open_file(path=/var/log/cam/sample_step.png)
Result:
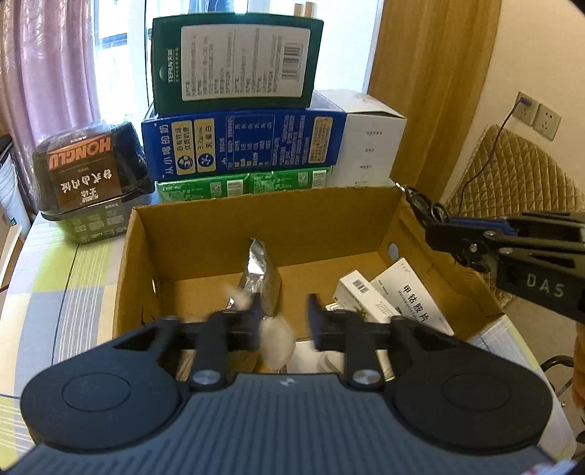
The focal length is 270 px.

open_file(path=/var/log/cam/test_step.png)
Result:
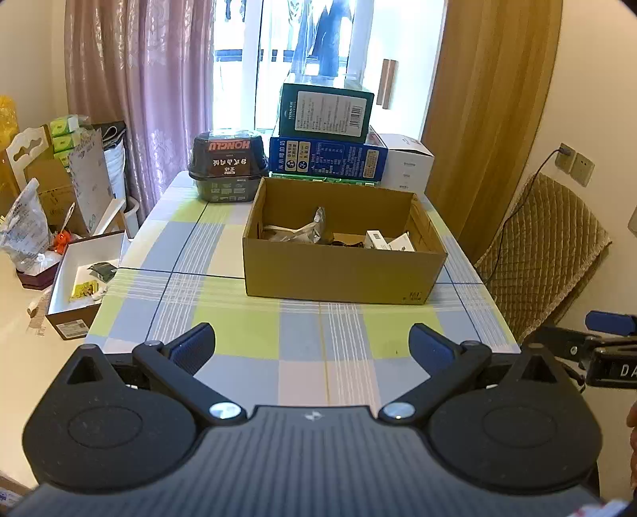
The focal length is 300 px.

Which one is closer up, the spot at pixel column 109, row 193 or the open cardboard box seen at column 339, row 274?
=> the open cardboard box seen at column 339, row 274
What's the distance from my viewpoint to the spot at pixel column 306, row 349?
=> roughly 44.7 centimeters
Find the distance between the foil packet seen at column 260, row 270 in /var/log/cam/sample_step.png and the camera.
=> roughly 28.4 centimeters
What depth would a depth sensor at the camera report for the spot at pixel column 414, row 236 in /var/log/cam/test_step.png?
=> roughly 61.5 centimeters
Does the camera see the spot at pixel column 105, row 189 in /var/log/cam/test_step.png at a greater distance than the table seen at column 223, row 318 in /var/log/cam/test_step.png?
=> yep
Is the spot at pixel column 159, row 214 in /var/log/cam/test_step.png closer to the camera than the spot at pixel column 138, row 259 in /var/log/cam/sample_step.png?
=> nope
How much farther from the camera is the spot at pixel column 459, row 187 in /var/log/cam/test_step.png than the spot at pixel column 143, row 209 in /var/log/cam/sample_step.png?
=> 72.3 centimeters
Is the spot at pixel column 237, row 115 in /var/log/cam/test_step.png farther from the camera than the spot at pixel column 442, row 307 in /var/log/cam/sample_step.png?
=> yep
